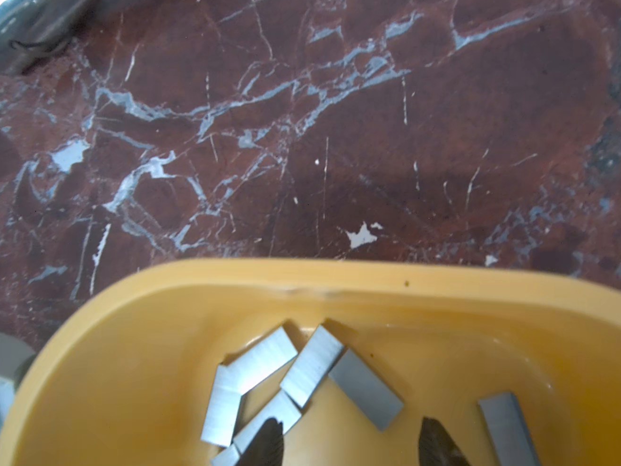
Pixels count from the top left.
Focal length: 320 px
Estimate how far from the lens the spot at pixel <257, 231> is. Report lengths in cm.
15 cm

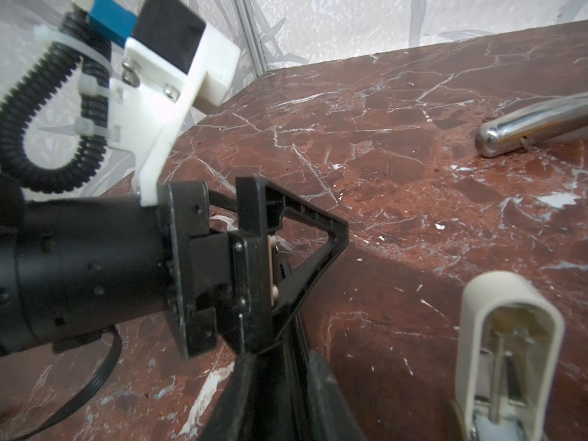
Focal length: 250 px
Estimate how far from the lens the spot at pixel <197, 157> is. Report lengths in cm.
40 cm

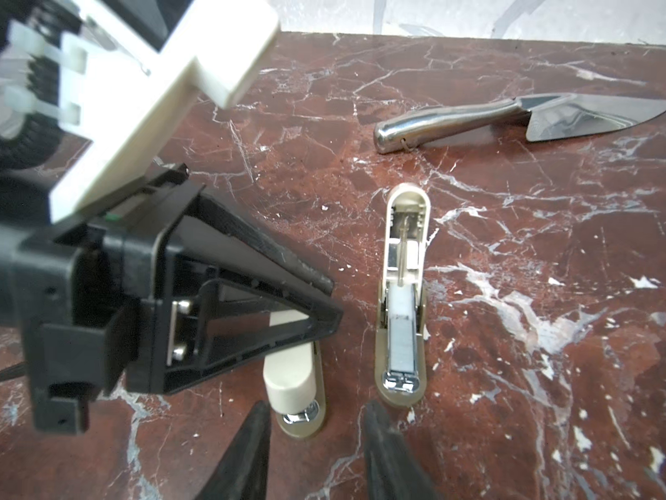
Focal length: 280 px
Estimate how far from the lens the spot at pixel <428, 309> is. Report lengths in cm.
19 cm

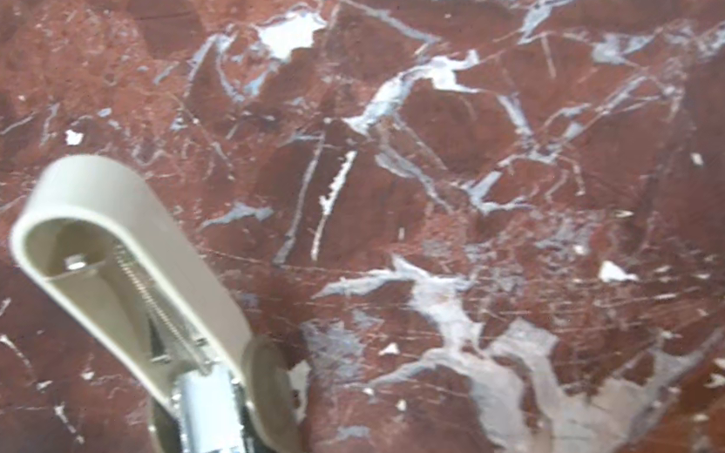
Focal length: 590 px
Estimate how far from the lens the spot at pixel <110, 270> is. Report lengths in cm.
12 cm

